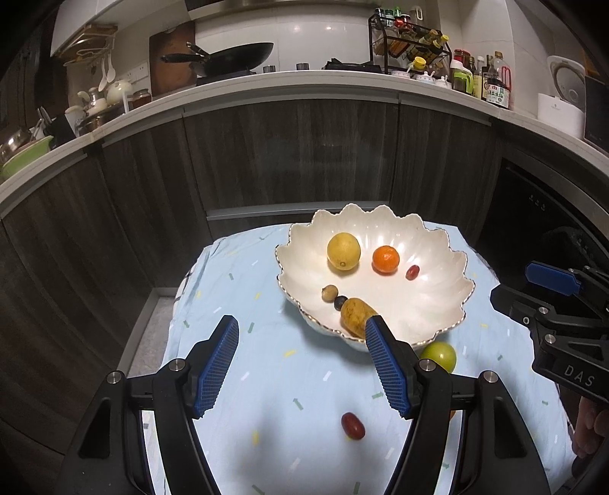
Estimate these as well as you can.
Which way does the bowl at <419, 308> travel if it's shoved inward, toward the photo's middle, left or right?
left
Suppose a radar at the camera lens pinged once. Would the echo off the lemon at <343, 246> arrive before the echo off the red date at <354, 428>?
no
Does the bowl at <419, 308> appear somewhere other than left of the photo's centre?
yes
